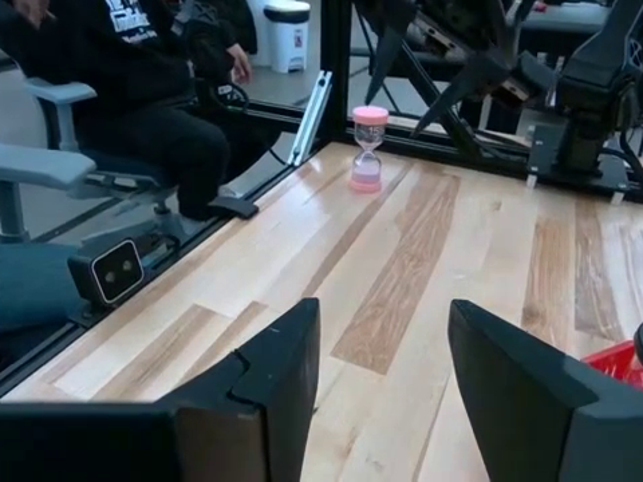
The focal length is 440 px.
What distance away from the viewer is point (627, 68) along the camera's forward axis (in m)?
0.477

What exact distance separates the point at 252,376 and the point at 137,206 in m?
1.583

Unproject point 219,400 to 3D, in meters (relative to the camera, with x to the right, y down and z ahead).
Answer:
(-0.014, 0.022, 0.060)

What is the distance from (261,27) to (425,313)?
144.19 inches

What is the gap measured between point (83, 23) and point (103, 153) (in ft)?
1.159

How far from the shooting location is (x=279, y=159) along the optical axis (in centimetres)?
63.2

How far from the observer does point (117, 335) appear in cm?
35.4

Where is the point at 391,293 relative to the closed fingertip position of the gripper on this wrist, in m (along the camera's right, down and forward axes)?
(0.049, 0.030, 0.288)

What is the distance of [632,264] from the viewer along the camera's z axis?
0.436m

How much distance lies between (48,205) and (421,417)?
6.774 ft

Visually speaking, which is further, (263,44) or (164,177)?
(263,44)

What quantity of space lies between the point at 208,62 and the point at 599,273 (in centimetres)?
66.2

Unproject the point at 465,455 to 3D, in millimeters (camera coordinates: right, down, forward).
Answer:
(91, 136, 268)

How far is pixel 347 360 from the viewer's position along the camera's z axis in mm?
333

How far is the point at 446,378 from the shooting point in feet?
1.046

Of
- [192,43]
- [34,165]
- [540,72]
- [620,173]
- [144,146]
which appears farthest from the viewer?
[144,146]

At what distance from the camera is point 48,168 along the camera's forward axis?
0.659 m

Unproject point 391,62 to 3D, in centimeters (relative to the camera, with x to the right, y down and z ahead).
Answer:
(5.4, -13.6, 33.0)

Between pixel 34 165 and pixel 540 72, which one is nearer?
pixel 540 72

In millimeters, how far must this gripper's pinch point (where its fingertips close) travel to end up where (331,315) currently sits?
269

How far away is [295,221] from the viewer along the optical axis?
19.72 inches

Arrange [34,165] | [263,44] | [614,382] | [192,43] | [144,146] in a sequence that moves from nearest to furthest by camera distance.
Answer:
[614,382]
[34,165]
[192,43]
[144,146]
[263,44]

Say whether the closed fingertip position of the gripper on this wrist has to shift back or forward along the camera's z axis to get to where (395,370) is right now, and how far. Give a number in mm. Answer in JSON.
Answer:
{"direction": "forward", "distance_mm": 217}

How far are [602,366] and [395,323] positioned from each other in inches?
6.04

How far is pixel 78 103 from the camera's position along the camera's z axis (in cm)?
125.1

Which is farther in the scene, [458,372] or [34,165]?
[34,165]

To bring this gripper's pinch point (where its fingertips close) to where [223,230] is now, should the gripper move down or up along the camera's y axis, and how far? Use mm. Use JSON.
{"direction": "up", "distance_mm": 30}
